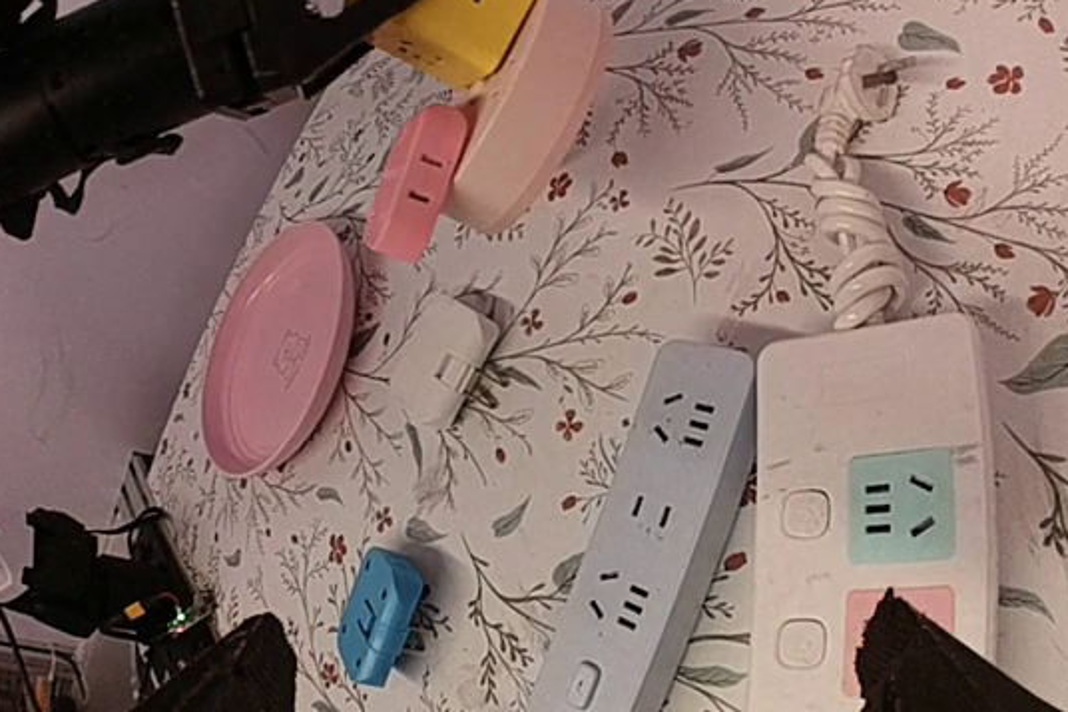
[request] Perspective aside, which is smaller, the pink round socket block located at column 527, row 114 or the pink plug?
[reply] the pink plug
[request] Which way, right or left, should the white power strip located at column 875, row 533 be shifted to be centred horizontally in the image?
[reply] left
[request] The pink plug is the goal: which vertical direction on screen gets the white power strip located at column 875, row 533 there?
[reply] up
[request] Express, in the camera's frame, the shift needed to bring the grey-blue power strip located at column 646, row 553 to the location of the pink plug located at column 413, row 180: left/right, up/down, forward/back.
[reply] left by 7.9 centimetres, then up by 13.0 centimetres, then back by 1.5 centimetres
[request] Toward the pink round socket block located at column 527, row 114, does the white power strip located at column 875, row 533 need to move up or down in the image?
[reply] up
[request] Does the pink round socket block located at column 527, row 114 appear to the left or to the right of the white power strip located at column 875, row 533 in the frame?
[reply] left
